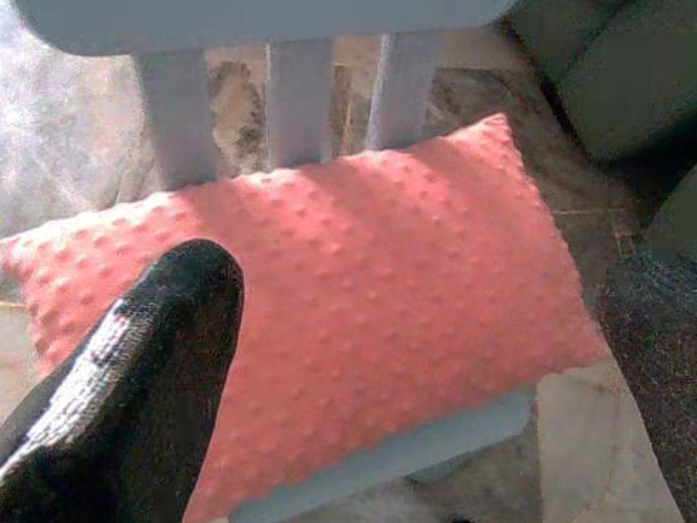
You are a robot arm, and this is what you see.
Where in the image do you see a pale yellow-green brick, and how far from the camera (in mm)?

No pale yellow-green brick in view, so I can't say.

How far does the pillow at (339, 282) lie from the point of view of this shot? A rough figure will do.

around 393 mm

